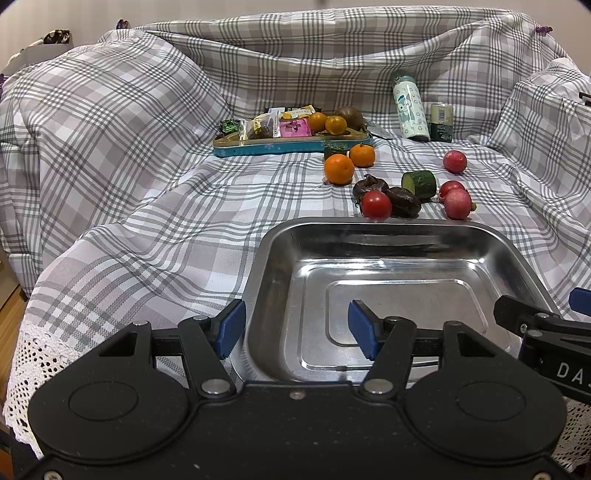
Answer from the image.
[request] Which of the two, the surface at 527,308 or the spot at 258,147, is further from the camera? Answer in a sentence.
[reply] Depth comparison of the surface at 527,308 and the spot at 258,147: the farther is the spot at 258,147.
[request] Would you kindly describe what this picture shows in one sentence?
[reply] A black robotic gripper is in front of an empty metal tray on a checked cloth, with fruit, vegetables, cans and a tray of assorted packaged items behind it.
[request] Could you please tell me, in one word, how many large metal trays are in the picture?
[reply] One
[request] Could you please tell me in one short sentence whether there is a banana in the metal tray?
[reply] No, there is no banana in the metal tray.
